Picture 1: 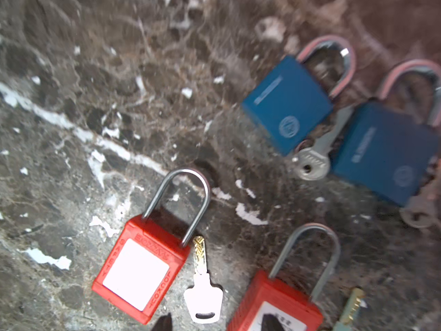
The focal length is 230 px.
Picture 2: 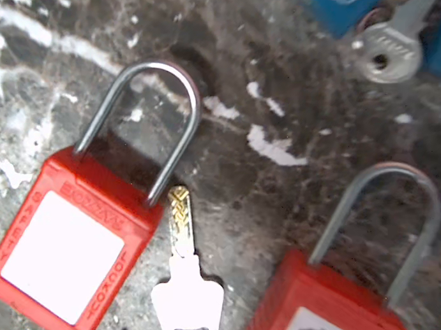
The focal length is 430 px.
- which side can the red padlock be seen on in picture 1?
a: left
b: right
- a
